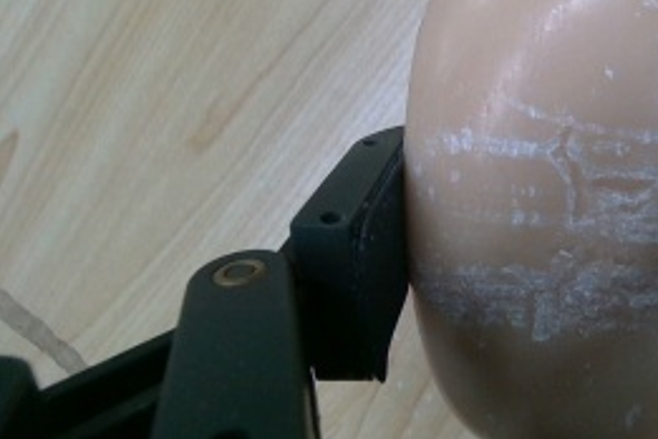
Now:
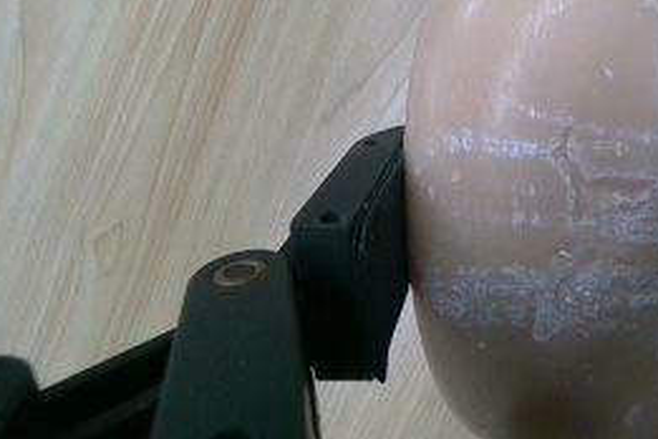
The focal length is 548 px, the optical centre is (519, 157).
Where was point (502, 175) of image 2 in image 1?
moved
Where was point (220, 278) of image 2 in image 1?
on the gripper
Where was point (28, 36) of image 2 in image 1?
out of view
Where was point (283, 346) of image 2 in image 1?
on the gripper
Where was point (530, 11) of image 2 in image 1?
moved
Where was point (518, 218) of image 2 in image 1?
moved
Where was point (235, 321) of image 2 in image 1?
on the gripper
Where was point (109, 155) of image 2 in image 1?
out of view
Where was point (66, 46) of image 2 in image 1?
out of view
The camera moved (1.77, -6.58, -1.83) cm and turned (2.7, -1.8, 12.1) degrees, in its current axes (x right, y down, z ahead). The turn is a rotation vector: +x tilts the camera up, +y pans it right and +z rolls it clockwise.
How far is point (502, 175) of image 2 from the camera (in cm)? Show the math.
In image 1: it moved, so can't triangulate
Estimated depth ≈ 7.8 cm
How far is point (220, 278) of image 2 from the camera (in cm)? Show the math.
In image 1: it moves with the camera, so can't triangulate
Estimated depth ≈ 6.8 cm
